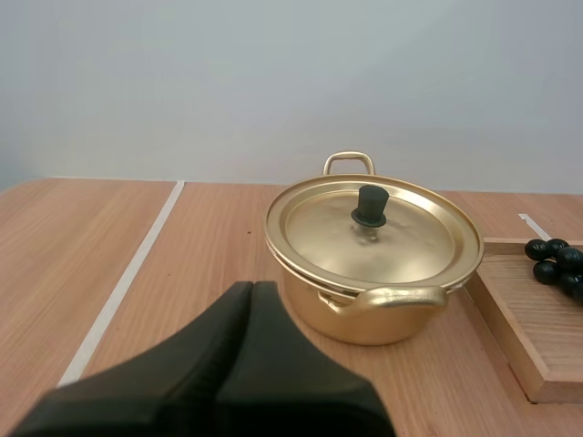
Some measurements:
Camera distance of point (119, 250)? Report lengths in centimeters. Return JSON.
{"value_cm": 35.6}
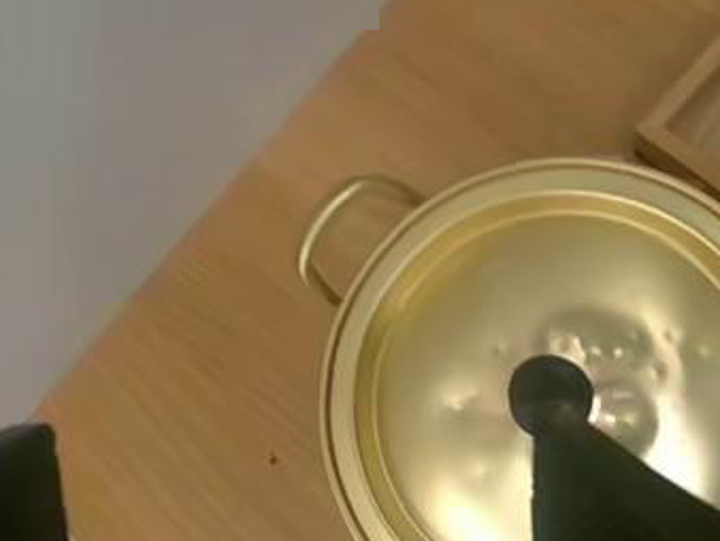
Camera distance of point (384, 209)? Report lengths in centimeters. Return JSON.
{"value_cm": 39.4}
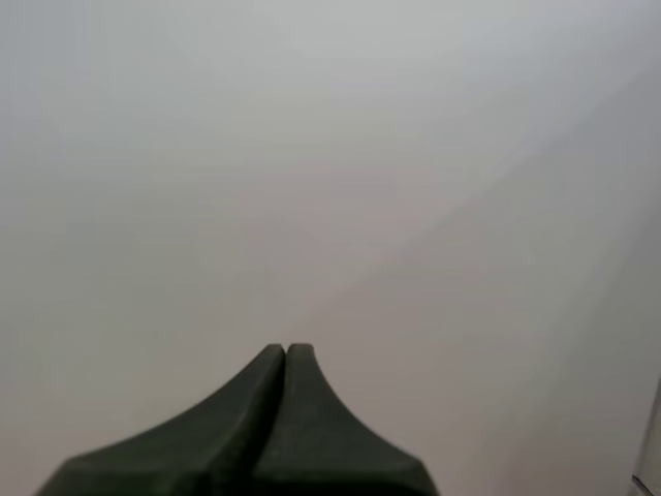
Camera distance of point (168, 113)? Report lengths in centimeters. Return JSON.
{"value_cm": 37.5}
